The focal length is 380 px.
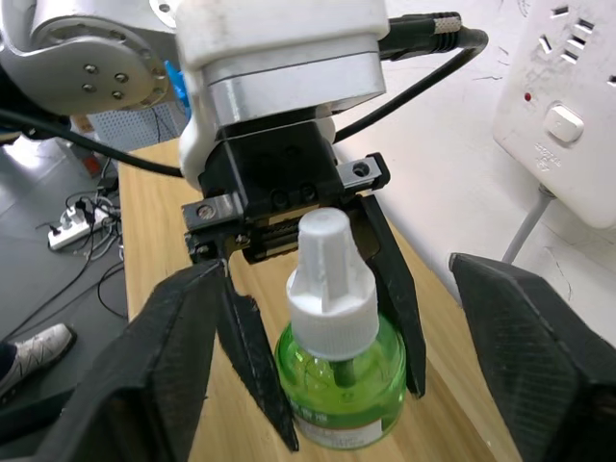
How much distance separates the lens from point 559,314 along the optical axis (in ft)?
0.22

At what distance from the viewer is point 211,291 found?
88mm

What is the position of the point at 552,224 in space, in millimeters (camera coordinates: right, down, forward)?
(165, -5, 251)

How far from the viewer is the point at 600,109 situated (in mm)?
155

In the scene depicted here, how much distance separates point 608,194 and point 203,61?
17.7 centimetres

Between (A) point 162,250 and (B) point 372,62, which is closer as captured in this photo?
(B) point 372,62

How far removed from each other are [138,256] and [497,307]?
16.06 inches

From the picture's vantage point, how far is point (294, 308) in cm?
10.2

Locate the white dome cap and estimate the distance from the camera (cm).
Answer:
(334, 322), 9.8 cm

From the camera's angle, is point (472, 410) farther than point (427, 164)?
No

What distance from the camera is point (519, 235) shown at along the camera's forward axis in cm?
25.5

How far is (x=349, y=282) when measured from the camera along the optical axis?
0.325 ft

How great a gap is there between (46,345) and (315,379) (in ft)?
3.93

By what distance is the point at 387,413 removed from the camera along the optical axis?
0.11m

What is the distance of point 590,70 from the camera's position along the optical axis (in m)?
0.15

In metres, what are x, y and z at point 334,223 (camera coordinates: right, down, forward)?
(0.007, -0.002, 0.093)

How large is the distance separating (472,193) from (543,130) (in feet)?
0.46

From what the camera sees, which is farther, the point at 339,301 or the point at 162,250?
the point at 162,250
